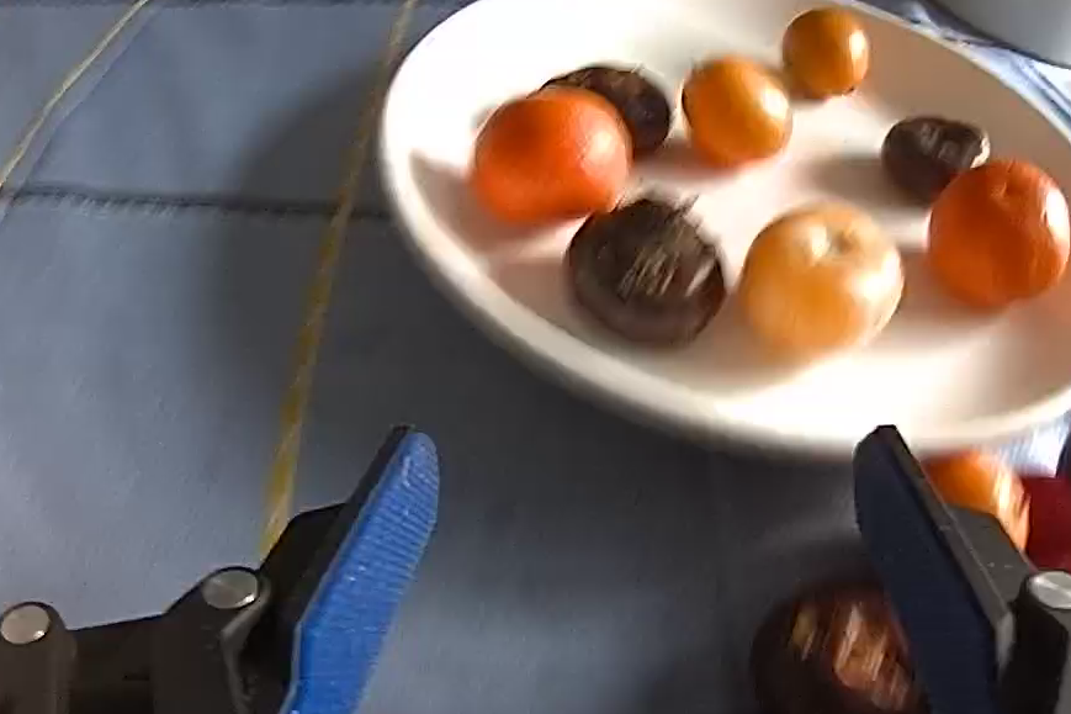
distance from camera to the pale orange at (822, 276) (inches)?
7.2 inches

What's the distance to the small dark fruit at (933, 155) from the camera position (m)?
0.257 metres

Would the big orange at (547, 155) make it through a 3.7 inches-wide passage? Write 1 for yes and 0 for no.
1

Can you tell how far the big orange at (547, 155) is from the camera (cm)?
19.7 centimetres

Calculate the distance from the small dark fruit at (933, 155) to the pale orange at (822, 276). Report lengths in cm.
10.3 centimetres

